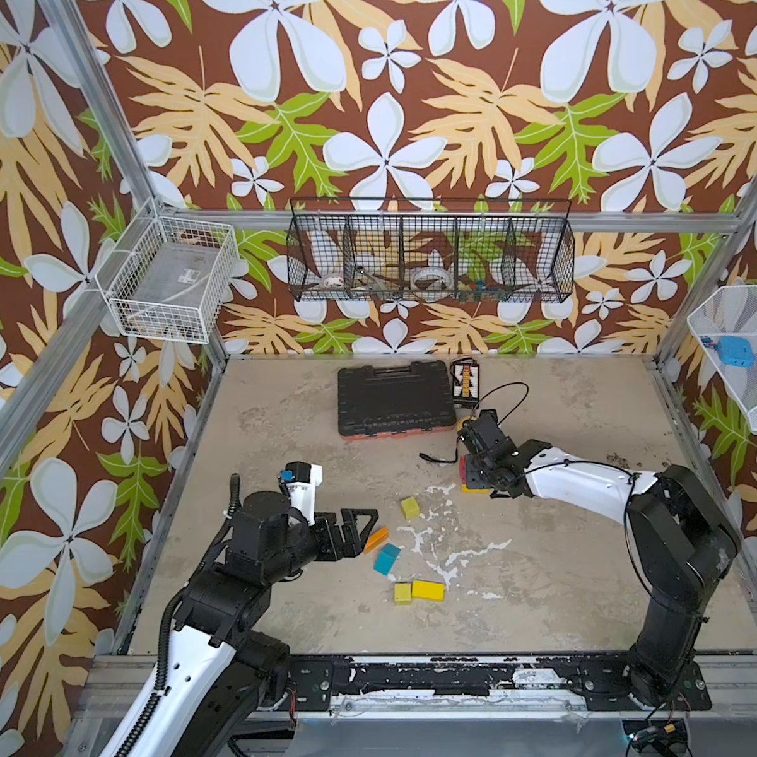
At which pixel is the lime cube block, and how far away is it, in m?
(410, 506), 0.932 m
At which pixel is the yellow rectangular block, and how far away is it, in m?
(433, 591), 0.844 m
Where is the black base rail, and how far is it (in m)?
(296, 679), 0.755 m
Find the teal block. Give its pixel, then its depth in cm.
(388, 554), 87.3 cm
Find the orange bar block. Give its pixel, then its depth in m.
(378, 538), 0.891 m
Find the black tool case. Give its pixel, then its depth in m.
(414, 399), 1.101 m
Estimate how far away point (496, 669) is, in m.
0.78
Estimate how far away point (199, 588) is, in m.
0.53
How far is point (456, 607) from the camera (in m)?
0.84
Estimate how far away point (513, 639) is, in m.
0.80
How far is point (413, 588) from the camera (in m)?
0.85
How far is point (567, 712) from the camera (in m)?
0.74
